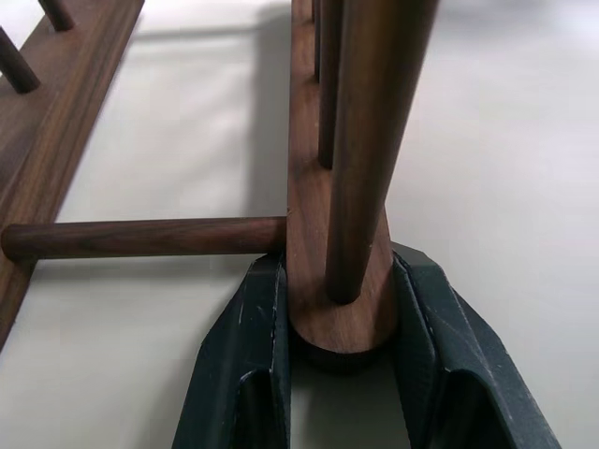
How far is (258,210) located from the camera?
0.118 meters

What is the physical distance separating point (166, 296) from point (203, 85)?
0.344ft

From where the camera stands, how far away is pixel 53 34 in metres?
0.157

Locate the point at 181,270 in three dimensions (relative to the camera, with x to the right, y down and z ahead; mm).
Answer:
(-34, 12, 105)

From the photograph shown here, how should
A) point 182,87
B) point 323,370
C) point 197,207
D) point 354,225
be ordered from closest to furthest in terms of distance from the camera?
point 354,225 → point 323,370 → point 197,207 → point 182,87

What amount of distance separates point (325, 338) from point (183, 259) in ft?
0.173

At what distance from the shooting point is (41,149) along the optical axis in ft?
0.396

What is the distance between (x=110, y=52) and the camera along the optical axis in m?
0.175

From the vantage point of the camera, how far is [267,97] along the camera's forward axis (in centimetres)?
15.5

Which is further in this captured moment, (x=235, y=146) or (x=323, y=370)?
(x=235, y=146)

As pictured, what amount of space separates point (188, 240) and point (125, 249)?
1.7cm

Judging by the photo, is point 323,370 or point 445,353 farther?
point 323,370

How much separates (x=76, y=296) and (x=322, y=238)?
0.073m

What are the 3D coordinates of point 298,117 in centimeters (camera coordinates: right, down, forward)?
(-0.1, -3.4, 11.4)

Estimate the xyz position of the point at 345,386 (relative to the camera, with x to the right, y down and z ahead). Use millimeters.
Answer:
(11, 37, 86)

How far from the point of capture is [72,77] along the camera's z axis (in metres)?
0.142

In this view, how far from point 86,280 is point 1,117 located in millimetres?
68

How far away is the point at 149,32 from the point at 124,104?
6.2cm

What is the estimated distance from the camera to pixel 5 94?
132mm

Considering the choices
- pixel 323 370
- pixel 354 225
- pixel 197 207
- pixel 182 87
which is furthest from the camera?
pixel 182 87

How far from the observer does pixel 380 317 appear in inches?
2.97

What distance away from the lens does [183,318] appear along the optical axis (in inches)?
3.83

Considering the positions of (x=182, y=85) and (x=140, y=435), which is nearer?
(x=140, y=435)
